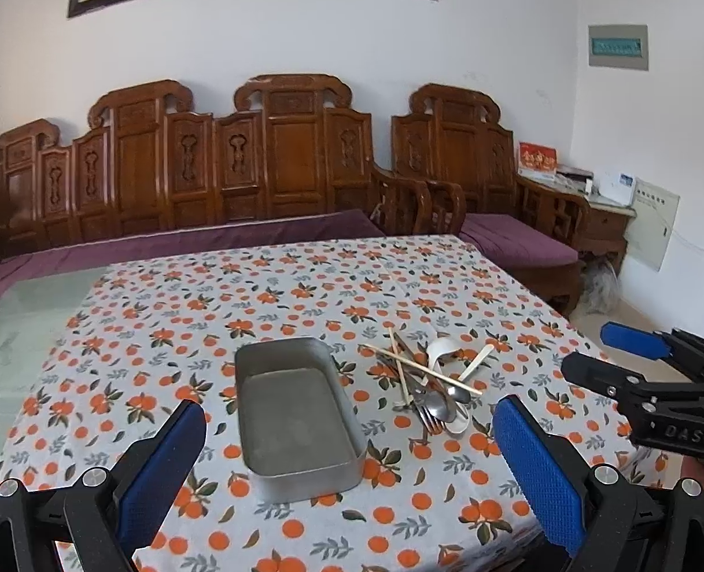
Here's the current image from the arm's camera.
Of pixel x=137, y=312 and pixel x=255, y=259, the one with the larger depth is pixel x=255, y=259.
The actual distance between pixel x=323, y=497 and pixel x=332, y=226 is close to 117.3 centimetres.
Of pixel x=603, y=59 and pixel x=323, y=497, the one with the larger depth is pixel x=603, y=59.
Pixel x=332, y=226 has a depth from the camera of 139.7 centimetres.
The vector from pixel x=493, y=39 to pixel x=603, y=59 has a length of 74.4 centimetres.
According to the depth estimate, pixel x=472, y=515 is 29.1 centimetres from the camera.
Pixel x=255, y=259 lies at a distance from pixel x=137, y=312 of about 31.6 centimetres.
